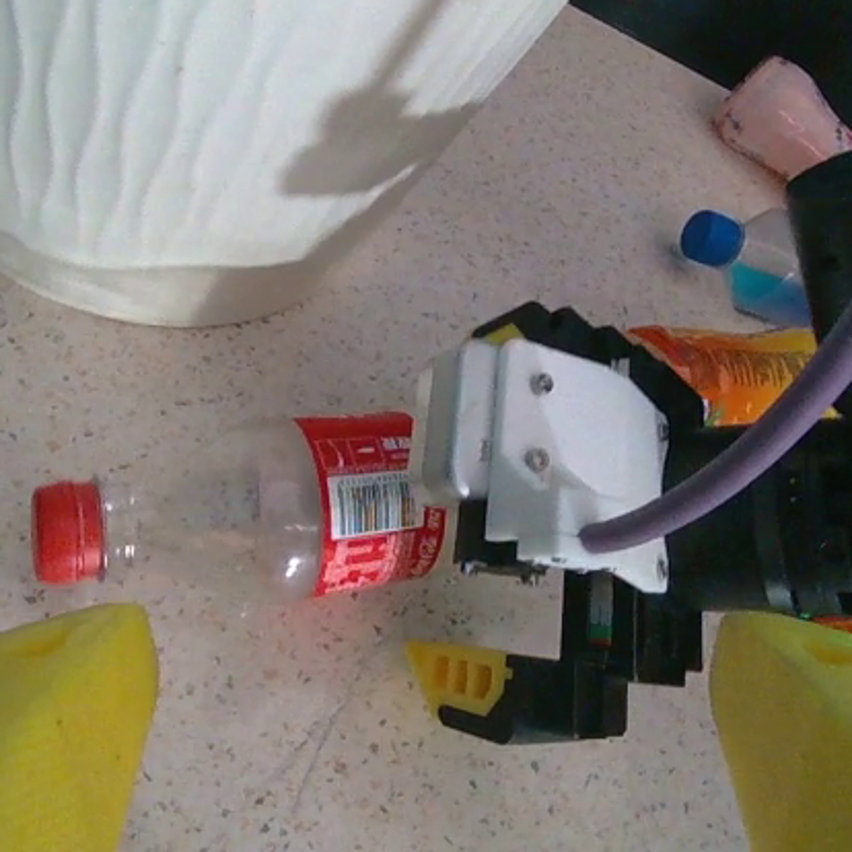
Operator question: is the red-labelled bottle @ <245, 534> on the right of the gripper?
no

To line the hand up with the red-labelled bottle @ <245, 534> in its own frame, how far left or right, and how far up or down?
left by 6.0 cm and down by 9.5 cm

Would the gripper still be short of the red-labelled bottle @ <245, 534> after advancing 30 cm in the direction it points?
no

